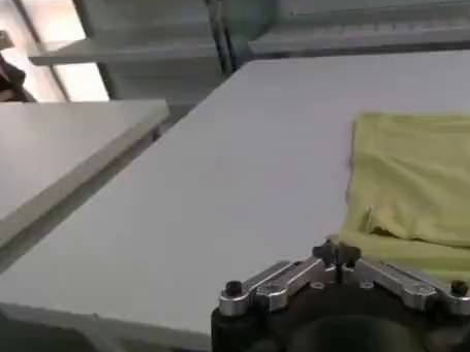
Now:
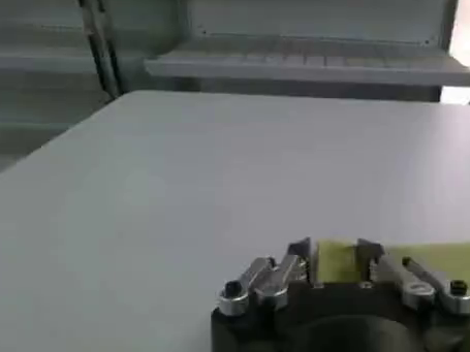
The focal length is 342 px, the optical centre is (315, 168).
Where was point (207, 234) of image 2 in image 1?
[306, 125]
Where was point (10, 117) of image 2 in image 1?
[155, 98]
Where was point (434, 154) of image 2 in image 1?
[453, 82]
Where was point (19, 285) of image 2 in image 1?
[226, 143]
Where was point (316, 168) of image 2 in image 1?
[369, 94]
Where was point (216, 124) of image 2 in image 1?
[307, 76]
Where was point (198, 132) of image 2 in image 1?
[296, 81]
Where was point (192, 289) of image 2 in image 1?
[301, 143]
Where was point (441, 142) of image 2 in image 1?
[462, 75]
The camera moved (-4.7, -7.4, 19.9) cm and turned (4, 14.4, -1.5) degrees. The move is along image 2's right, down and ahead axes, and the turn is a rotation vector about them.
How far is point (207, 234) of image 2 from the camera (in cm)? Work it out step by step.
Same point in image 1: (306, 125)
Lens distortion: small
With the camera's turn undone = (306, 125) rotated by (-4, -14.4, 1.5) degrees = (219, 147)
Shift in y = 147 - 234 = -87 px
Pixels from centre = 147 - 168 = -21 px
Depth = (focal length * move down - pixels from centre * move ahead) / shift = (342 * (-7.4) - (-21) * 19.9) / (-87) = (-2530.8 - (-417.9)) / (-87) = -2112.9 / (-87) = 24.3 cm
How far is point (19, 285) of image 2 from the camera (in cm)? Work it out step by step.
Same point in image 1: (226, 143)
Lens distortion: small
With the camera's turn undone = (226, 143) rotated by (-4, -14.4, 1.5) degrees = (126, 162)
Shift in y = 162 - 285 = -123 px
Pixels from centre = 162 - 168 = -6 px
Depth = (focal length * move down - pixels from centre * move ahead) / shift = (342 * (-7.4) - (-6) * 19.9) / (-123) = (-2530.8 - (-119.4)) / (-123) = -2411.4 / (-123) = 19.6 cm
